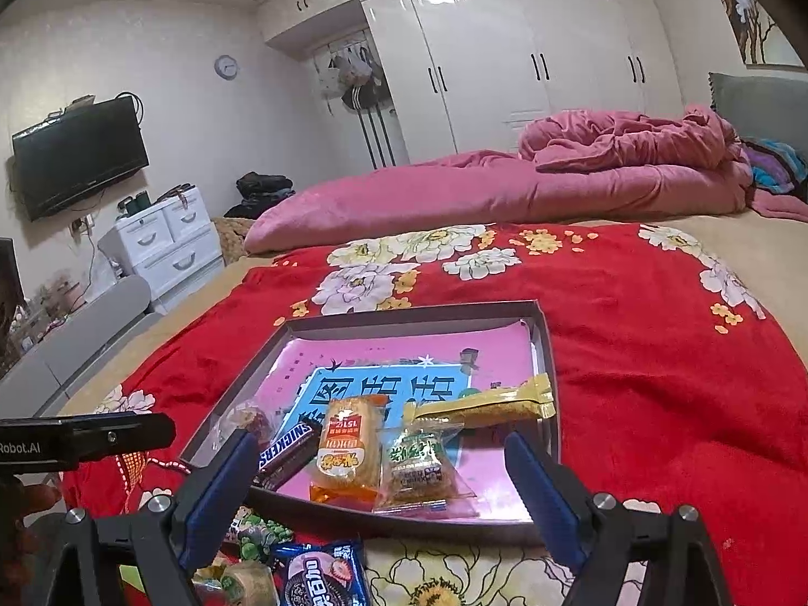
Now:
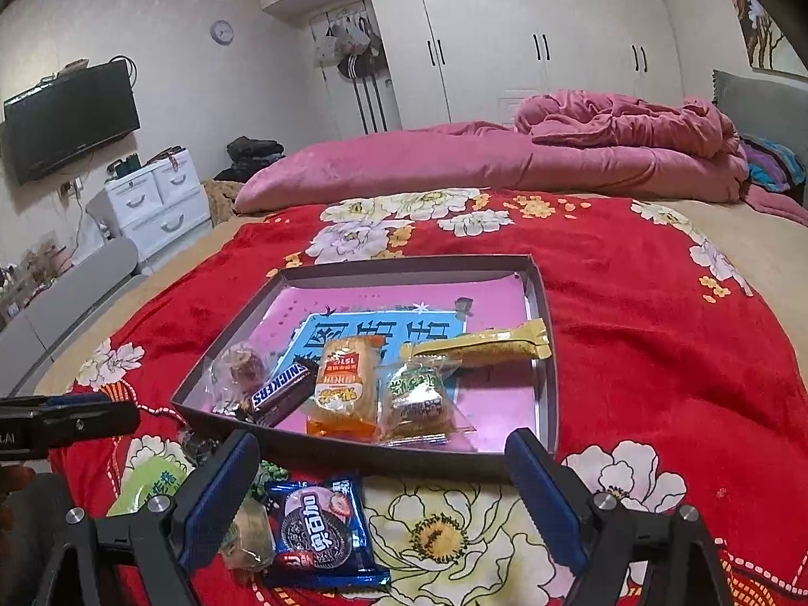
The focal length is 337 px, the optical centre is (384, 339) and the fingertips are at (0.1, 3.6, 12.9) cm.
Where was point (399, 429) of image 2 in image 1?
[400, 496]
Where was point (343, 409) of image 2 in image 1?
[345, 476]
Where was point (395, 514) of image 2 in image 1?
[396, 577]
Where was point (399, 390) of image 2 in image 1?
[399, 458]
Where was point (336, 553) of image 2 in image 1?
out of view
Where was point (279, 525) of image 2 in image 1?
[284, 586]
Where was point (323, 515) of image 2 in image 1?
[325, 579]
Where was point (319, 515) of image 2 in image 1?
[321, 579]
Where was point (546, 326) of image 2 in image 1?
[550, 382]
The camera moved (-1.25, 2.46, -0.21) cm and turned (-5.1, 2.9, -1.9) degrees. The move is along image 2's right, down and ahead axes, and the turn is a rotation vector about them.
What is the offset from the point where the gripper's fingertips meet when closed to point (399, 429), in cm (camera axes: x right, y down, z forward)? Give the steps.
Same point in image 1: (400, 496)
Lens distortion: too large to triangulate
Depth by eye ≈ 20.5 cm
Right of the camera ≈ 1.0 cm
Down from the camera ≈ 5.6 cm
Offset = (right, down, depth) − fingertips = (1.0, 5.6, 20.5) − (0.1, 3.6, 12.9) = (0.9, 2.0, 7.6) cm
If I closed now, would that point be between the fingertips? no
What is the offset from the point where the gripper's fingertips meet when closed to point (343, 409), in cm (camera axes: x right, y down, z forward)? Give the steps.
Same point in image 1: (345, 476)
Lens distortion: too large to triangulate
Depth by eye ≈ 21.7 cm
Right of the camera = (x − centre x) × depth ÷ focal length = (343 − 384) × 21.7 ÷ 337 = -2.6 cm
Down from the camera = (y − centre y) × depth ÷ focal length = (409 − 339) × 21.7 ÷ 337 = 4.5 cm
Offset = (right, down, depth) − fingertips = (-2.6, 4.5, 21.7) − (0.1, 3.6, 12.9) = (-2.7, 0.9, 8.8) cm
If I closed now, would that point be between the fingertips? no
